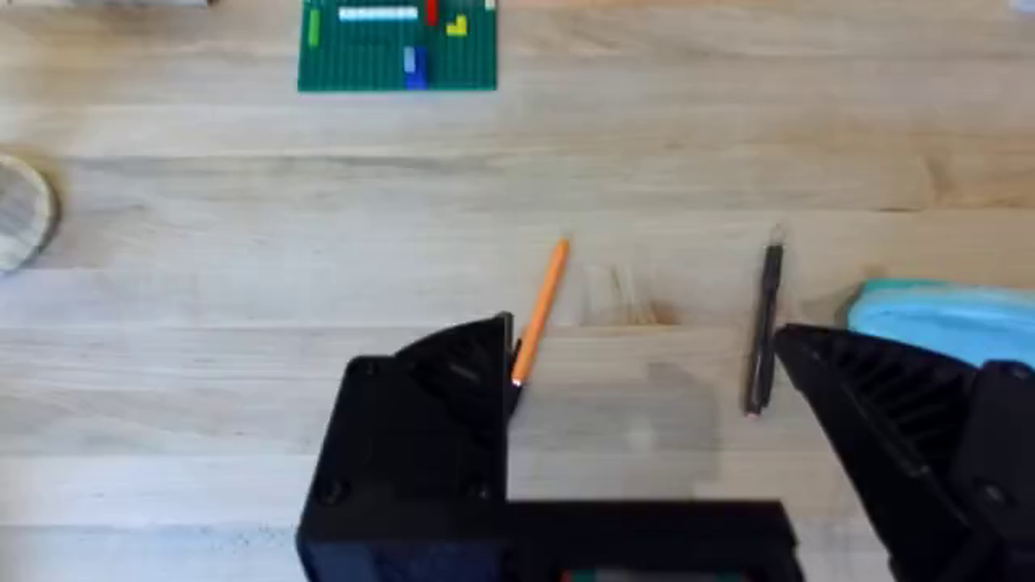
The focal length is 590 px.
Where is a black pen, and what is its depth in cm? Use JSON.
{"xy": [760, 390], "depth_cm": 42.4}
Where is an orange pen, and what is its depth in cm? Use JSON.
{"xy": [555, 272], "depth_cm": 44.9}
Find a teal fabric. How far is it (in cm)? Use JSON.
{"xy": [967, 322], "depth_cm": 35.7}
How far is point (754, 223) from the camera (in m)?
0.462
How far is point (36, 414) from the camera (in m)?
0.422
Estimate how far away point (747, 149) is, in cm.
47.9
